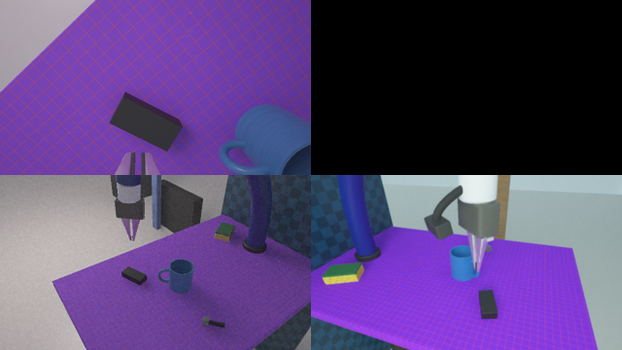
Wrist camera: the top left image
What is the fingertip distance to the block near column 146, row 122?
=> around 11.4 centimetres
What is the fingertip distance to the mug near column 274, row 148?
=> around 15.0 centimetres
